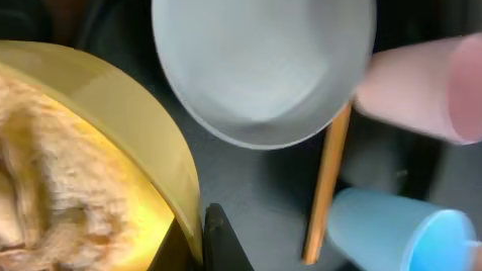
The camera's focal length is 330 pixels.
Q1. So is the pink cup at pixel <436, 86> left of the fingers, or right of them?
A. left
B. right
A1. B

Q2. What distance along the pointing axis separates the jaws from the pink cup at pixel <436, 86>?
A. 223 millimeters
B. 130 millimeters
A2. B

